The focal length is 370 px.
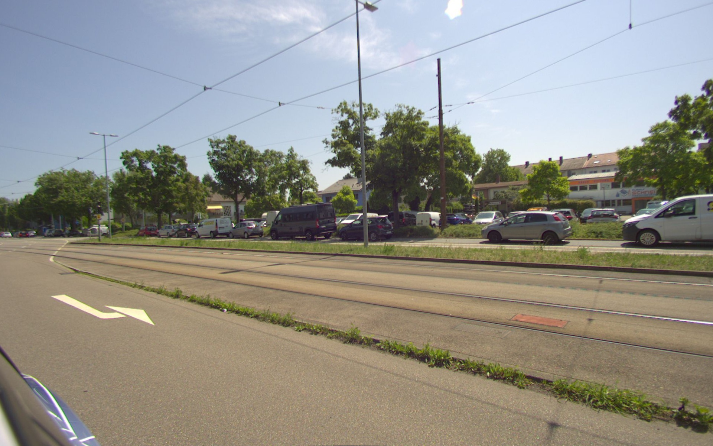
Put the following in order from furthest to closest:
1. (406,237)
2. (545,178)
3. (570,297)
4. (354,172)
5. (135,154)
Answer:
1. (135,154)
2. (545,178)
3. (354,172)
4. (406,237)
5. (570,297)

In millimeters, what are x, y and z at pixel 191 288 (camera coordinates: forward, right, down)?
(9599, -4136, 1674)

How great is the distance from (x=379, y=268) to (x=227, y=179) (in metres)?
28.5

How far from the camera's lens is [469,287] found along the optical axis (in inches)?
311

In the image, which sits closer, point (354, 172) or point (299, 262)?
point (299, 262)

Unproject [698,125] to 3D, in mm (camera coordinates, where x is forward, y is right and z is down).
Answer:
(17292, 16212, -4380)

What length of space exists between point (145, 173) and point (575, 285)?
56316mm

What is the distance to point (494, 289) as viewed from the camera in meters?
7.62

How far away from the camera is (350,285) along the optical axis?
29.2 feet

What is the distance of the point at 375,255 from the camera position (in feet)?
44.7

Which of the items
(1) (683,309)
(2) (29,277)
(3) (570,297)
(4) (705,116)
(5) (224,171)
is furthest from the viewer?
(5) (224,171)

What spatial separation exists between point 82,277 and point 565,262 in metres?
15.4

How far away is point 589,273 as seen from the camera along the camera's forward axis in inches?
348

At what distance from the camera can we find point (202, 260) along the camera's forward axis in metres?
17.7

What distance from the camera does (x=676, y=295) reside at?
21.5 ft

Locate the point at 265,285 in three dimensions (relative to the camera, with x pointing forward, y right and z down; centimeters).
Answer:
(953, -221, 160)

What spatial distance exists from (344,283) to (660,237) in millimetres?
13038

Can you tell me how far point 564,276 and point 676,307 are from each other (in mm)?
3071

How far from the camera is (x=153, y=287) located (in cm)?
1008

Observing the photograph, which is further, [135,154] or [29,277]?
[135,154]

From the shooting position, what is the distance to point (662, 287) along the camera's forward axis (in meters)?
7.19

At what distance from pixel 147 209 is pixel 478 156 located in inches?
1849

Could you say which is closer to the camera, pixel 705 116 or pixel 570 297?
pixel 570 297
